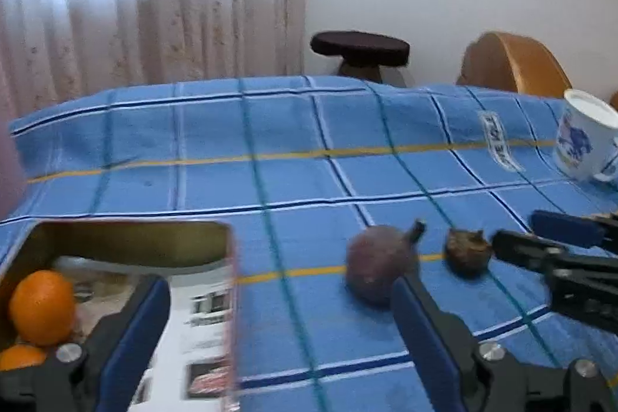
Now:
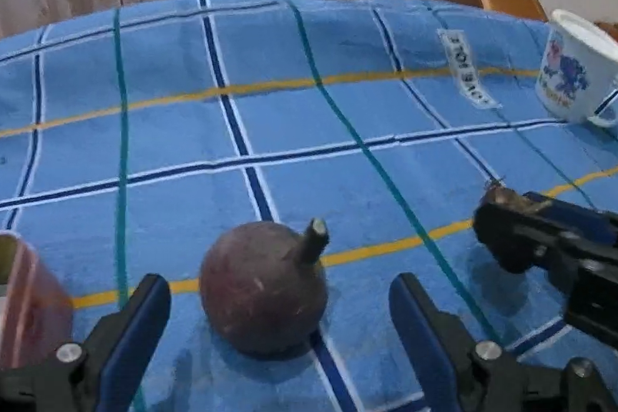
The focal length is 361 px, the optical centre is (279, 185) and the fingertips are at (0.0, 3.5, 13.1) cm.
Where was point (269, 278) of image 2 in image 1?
[395, 248]
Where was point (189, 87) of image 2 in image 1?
[302, 147]
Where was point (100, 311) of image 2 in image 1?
[263, 285]
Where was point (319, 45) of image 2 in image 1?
[394, 123]
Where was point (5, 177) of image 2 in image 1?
[153, 195]
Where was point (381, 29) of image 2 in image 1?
[437, 112]
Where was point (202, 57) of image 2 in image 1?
[310, 126]
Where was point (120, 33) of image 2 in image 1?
[246, 99]
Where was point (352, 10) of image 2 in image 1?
[416, 97]
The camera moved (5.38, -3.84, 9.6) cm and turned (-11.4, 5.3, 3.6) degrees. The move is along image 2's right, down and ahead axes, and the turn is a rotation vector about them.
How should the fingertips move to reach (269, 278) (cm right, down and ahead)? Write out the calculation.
Same point in image 1: (395, 248)
Lens distortion: small
Corrected for the turn = (395, 248) rotated by (11.4, -5.3, -3.6) degrees = (359, 169)
Disparity in y = 169 - 278 = -109 px
Pixels from centre = 169 - 185 = -16 px
Depth = (focal length · move down - pixels from centre · move ahead) / disparity = (361 · (-3.84) - (-16) · 9.6) / (-109) = (-1386.24 - (-153.6)) / (-109) = -1232.64 / (-109) = 11.3 cm
Right of the camera = (x - centre x) · depth / focal length = (269 - 279) · 11.3 / 361 = -0.3 cm
Down from the camera = (y - centre y) · depth / focal length = (278 - 185) · 11.3 / 361 = 2.9 cm
From the fingertips = (right, down, depth) - fingertips = (-0.3, 2.9, 11.3) - (0.0, 3.5, 13.1) = (-0.3, -0.6, -1.8) cm
Between the fingers? yes
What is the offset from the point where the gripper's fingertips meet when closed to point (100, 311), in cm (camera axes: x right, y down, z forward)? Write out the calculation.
Same point in image 1: (263, 285)
Lens distortion: too large to triangulate
Estimated depth ≈ 14.4 cm
Right of the camera ≈ -8.2 cm
Down from the camera ≈ 5.8 cm
From the fingertips = (right, down, depth) - fingertips = (-8.2, 5.8, 14.4) - (0.0, 3.5, 13.1) = (-8.2, 2.3, 1.3) cm
Between the fingers? no
